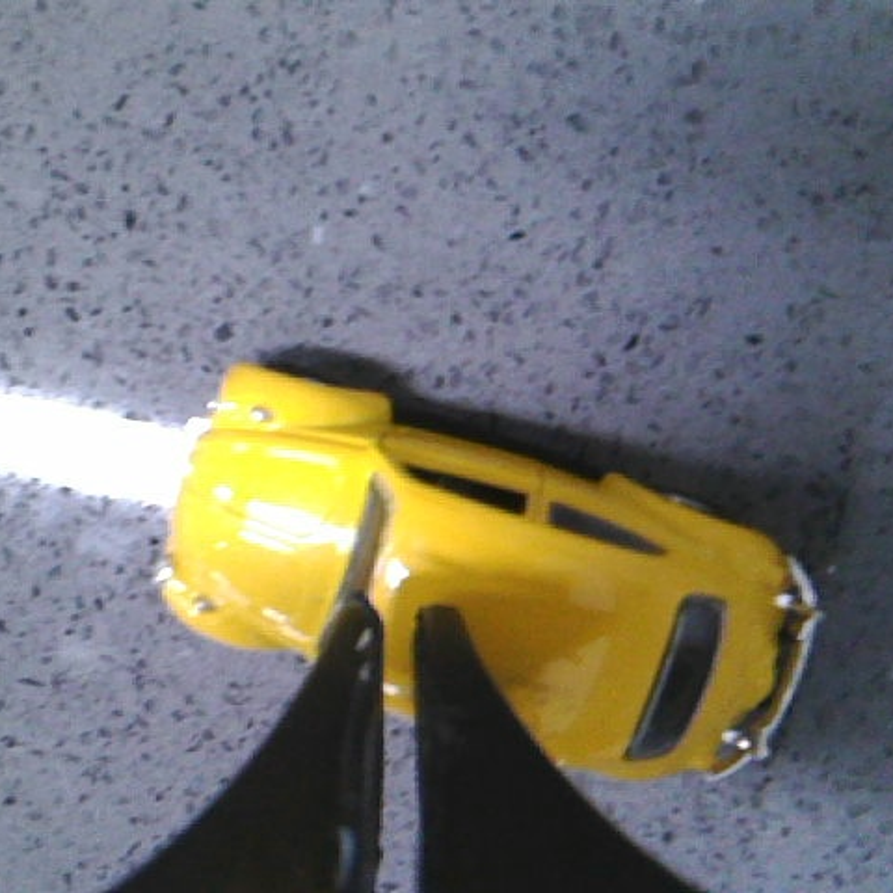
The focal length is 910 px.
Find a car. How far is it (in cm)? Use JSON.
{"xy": [642, 624], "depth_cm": 13.1}
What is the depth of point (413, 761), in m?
0.176
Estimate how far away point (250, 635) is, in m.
0.154
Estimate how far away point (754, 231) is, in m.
0.158
